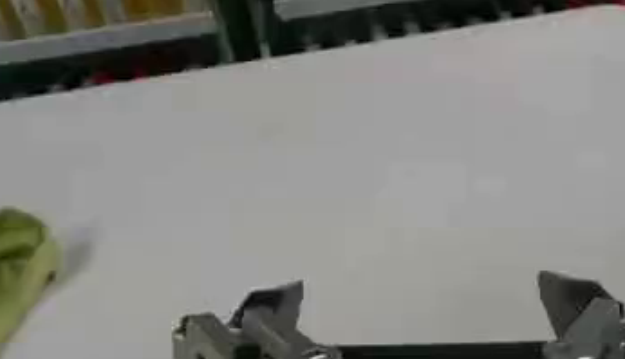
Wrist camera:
Estimate the camera's range to the point at 329,309. In mm, please. Roughly is fine. 325 millimeters
Tell me the distance from the camera to the point at 94,22. In mm, please. Roughly is fine. 1188 millimeters
Report the depth value at the point at 18,107. In mm, please. Roughly is fine. 675 millimeters
Range to the point at 600,132 in mm? Roughly is fine. 422 millimeters
Which one is more in the foreground, the point at 195,74 or the point at 441,228? the point at 441,228
what is distance of the point at 340,327 to the camera
In mm, please. Roughly is fine. 311 millimeters
Could you work out the distance between the point at 18,107 and the point at 600,132 in mm? Roughly is fine. 577 millimeters
